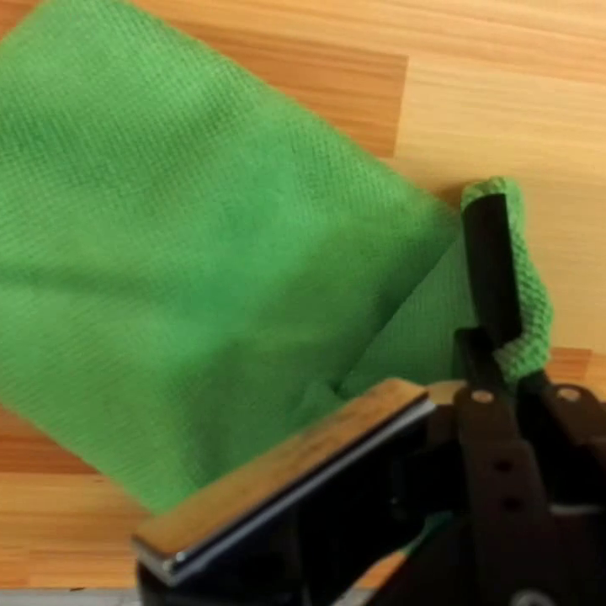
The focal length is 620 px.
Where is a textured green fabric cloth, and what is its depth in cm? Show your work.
Pixel: (149, 227)
Endpoints: (28, 419), (259, 81)
Size in the image = sqrt((259 - 28)**2 + (419 - 81)**2) = 409 px
Real size ~ 13.1 cm
Distance = focal length * real size / size in the image = 620 * 13.1 / 409 = 19.9 cm
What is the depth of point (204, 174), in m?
0.18
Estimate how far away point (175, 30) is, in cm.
17.4
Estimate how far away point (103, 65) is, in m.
0.17
